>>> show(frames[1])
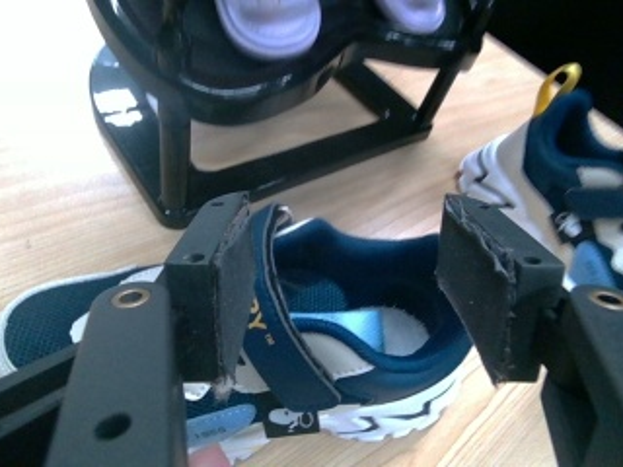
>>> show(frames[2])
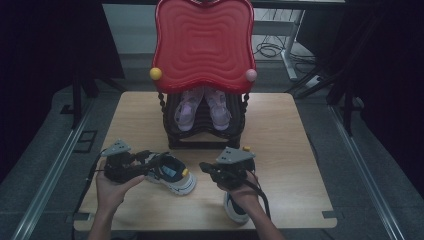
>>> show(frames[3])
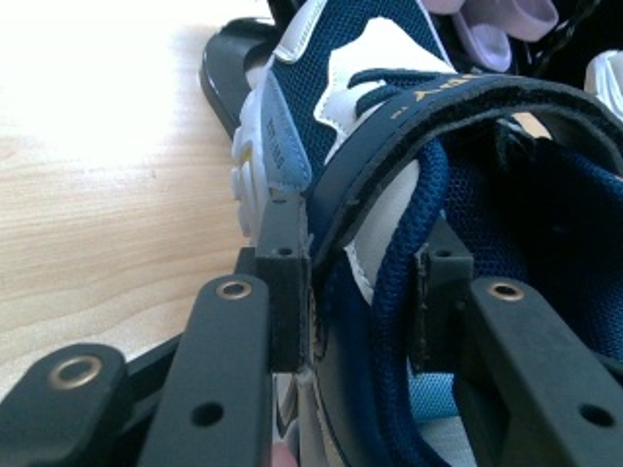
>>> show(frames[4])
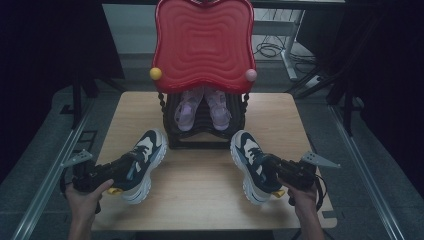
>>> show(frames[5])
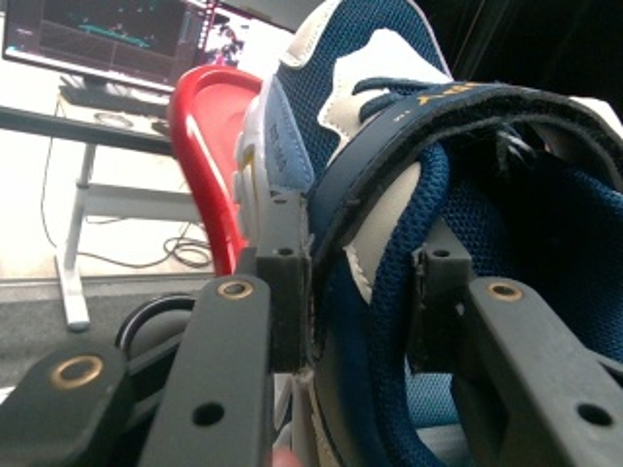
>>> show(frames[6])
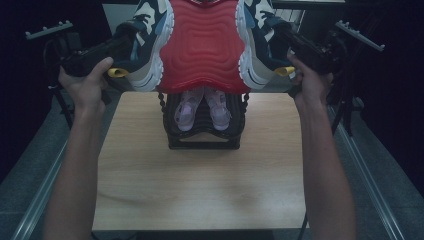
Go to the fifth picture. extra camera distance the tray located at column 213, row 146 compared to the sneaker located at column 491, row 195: 0.142 metres
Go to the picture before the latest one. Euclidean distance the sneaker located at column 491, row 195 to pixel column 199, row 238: 2.333 metres
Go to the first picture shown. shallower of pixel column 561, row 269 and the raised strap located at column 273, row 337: Pixel column 561, row 269
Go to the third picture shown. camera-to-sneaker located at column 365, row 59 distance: 0.155 metres
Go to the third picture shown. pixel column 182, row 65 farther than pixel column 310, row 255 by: 0.278 metres
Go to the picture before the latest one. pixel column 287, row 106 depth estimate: 0.148 metres
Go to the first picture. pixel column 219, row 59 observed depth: 0.206 metres
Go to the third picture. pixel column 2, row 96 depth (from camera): 0.270 metres
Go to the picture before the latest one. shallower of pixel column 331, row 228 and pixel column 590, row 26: Pixel column 331, row 228
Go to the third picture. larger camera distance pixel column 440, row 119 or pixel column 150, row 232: Pixel column 150, row 232
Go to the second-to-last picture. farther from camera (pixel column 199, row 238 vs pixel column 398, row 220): Pixel column 199, row 238
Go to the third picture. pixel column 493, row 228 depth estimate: 0.132 metres
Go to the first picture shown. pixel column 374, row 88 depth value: 0.414 metres
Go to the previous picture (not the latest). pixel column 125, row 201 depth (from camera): 1.722 metres
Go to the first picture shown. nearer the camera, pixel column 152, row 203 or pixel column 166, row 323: Pixel column 166, row 323
